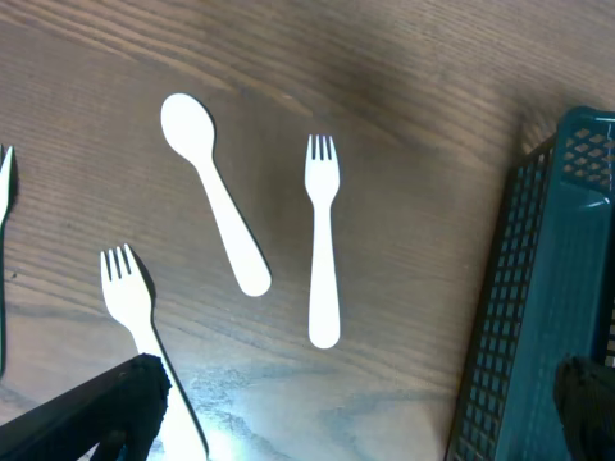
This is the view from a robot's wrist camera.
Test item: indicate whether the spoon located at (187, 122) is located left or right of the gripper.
Left
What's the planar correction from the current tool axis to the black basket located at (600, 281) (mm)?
Right 205 mm / down 119 mm
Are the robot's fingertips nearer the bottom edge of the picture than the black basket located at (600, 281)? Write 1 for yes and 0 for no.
1
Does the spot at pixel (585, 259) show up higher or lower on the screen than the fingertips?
Higher
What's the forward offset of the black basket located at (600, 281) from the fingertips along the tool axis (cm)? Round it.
About 22 cm
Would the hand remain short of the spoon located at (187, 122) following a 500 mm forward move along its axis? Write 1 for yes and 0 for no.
0
